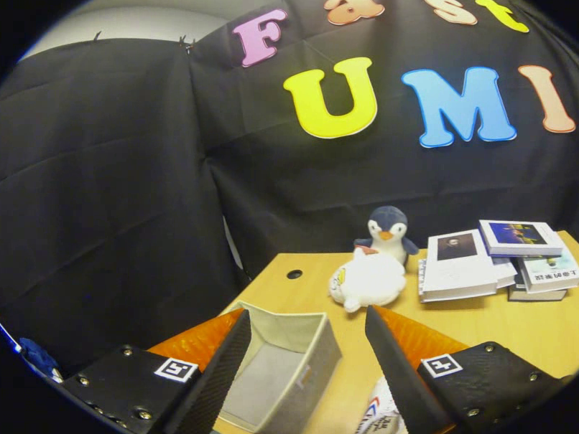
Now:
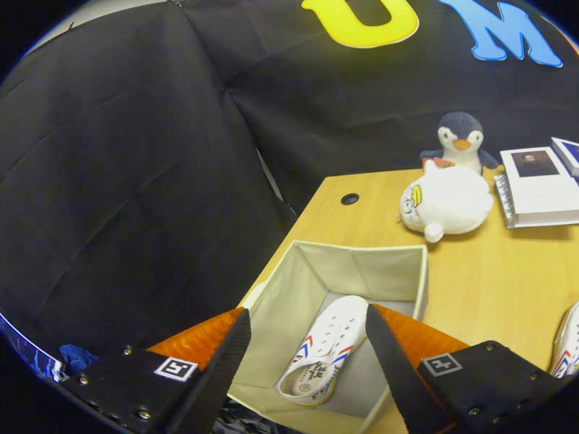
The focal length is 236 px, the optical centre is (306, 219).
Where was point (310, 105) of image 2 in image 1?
[274, 186]
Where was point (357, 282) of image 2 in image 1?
[282, 337]
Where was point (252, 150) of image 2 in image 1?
[219, 217]
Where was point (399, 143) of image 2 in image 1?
[345, 228]
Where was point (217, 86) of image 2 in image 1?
[201, 153]
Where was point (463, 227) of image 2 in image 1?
[377, 301]
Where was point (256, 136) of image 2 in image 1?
[224, 205]
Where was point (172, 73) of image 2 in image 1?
[166, 133]
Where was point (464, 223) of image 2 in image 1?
[377, 299]
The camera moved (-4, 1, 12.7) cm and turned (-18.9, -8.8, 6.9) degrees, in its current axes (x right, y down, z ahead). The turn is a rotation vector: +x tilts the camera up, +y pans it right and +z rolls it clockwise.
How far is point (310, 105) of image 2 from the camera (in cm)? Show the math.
In image 1: (274, 186)
Lens distortion: too large to triangulate
Depth by eye ≈ 72.7 cm
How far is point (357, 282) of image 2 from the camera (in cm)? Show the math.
In image 1: (282, 337)
Lens distortion: too large to triangulate
Depth by eye ≈ 36.2 cm
